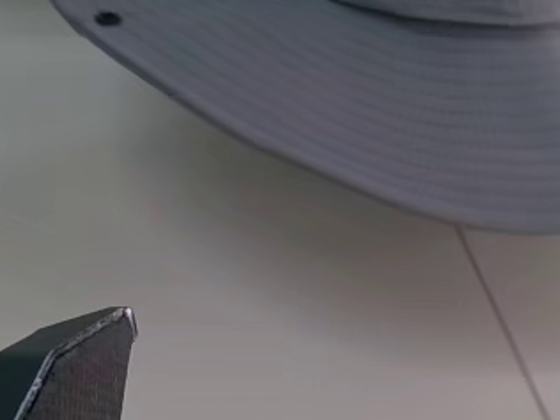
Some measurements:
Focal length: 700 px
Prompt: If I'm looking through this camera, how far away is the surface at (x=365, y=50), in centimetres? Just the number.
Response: 30.5

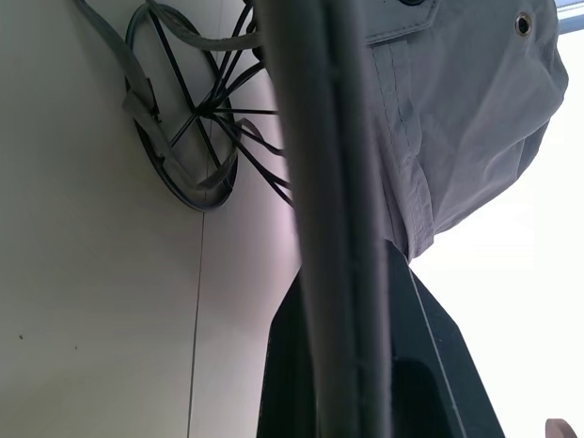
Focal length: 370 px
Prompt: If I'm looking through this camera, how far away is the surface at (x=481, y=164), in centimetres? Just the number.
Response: 16.6

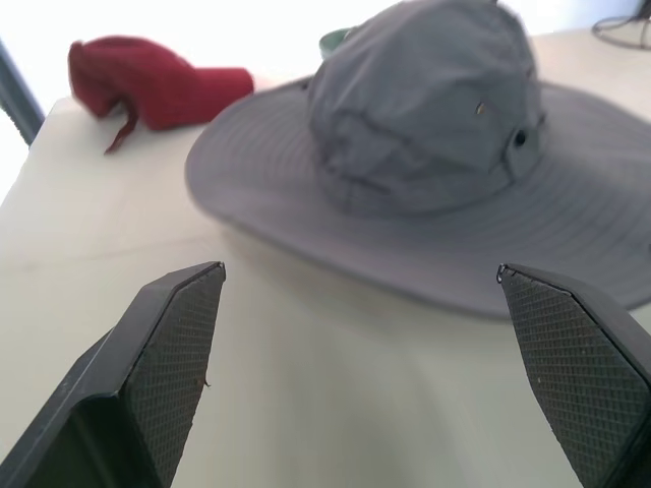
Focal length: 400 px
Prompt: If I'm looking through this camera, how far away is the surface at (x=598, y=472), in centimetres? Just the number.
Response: 6.5

